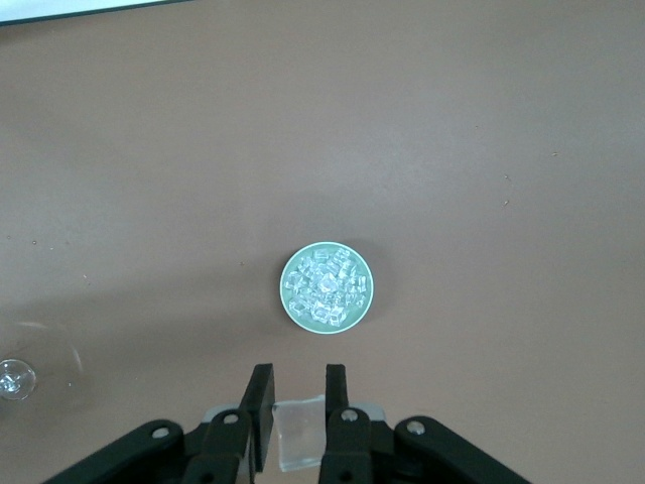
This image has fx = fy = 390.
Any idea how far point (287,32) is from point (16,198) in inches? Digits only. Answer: 19.3
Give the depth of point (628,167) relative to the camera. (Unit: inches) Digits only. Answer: 23.4
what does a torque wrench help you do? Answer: it lets you tighten a bolt or nut to a specific torque.
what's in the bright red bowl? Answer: the bowl is actually light green, with clear cubes in it
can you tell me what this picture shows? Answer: a black gripper holds a clear piece over a plain greyish-brown surface, with a small pale green bowl of clear cubes in front of it and a clear glass item off to the left.
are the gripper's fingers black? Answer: yes, they're black
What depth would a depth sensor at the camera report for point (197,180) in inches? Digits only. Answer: 23.5
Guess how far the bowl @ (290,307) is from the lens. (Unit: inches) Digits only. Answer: 22.3
